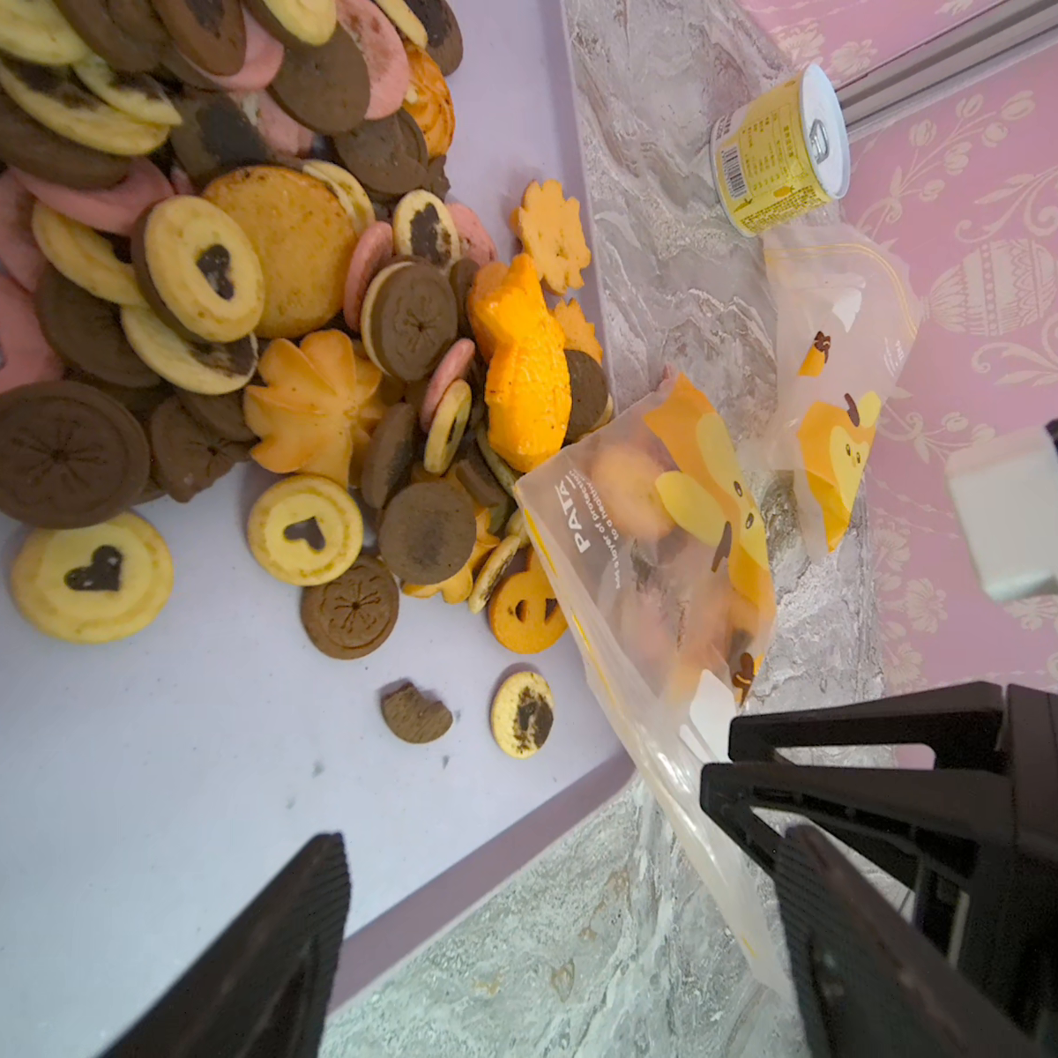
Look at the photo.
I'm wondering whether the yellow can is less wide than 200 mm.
yes
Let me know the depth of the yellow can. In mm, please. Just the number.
359
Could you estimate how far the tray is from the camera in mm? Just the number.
128
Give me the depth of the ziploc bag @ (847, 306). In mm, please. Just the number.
391
